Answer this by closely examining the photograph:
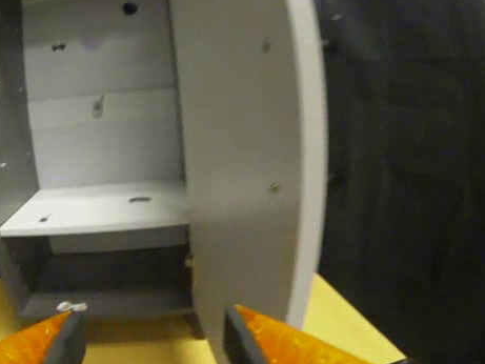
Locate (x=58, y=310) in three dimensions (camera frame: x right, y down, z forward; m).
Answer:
(-0.297, 0.258, 0.489)

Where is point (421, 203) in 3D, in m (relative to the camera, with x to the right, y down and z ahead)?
(0.501, 0.070, 0.861)

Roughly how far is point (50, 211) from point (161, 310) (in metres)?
0.278

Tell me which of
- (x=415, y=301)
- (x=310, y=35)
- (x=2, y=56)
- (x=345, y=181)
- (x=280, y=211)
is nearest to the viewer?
(x=310, y=35)

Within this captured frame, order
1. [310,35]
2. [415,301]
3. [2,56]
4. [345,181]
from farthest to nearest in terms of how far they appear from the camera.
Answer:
[345,181] → [415,301] → [2,56] → [310,35]

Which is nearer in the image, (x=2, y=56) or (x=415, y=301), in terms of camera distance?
(x=2, y=56)

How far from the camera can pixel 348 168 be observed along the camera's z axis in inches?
42.47

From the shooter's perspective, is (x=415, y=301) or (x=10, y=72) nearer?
(x=10, y=72)

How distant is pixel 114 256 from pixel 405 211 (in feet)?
2.562

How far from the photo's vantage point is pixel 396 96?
88.3cm

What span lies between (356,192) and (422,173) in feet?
0.843

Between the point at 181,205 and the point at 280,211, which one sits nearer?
the point at 280,211

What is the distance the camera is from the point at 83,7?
61.3 cm

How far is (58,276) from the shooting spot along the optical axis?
1.964ft

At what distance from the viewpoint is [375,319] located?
0.999 m

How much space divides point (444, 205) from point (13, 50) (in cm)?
109.0

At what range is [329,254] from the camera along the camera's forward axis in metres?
1.177

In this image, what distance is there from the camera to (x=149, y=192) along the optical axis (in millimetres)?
673

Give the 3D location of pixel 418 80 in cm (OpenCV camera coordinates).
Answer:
(49.4, -29.3, 80.6)

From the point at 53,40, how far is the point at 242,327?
761mm

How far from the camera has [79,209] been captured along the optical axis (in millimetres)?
554

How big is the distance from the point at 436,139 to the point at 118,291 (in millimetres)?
844

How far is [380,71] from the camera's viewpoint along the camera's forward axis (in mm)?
909
